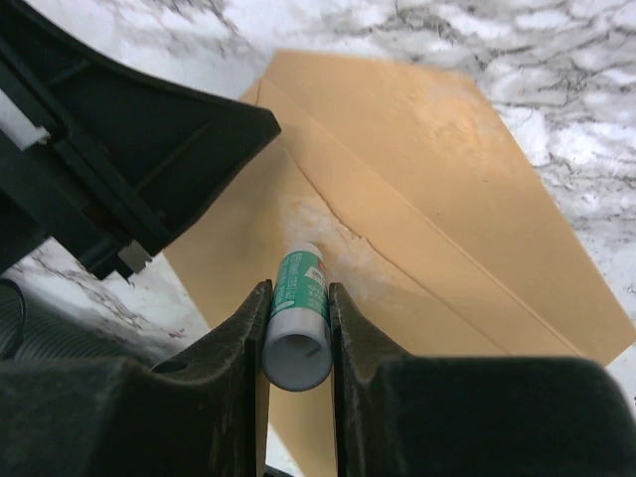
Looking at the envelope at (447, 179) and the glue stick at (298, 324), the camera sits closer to the glue stick.
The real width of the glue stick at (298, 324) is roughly 17 millimeters.
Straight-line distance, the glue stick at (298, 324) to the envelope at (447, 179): 143 millimeters.
